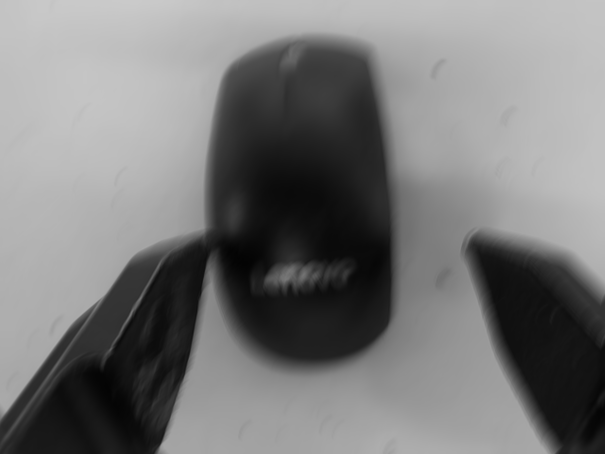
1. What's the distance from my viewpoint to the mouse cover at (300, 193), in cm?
10.0 cm
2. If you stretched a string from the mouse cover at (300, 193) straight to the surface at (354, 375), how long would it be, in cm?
5.7 cm
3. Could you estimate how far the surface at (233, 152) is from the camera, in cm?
11.0 cm
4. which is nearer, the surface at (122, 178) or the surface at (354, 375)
the surface at (354, 375)
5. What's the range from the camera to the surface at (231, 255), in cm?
10.4 cm
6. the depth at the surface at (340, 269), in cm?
9.8 cm
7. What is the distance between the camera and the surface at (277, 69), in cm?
11.7 cm
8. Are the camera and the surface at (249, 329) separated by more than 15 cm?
nope
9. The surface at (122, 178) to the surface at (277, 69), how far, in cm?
7.0 cm
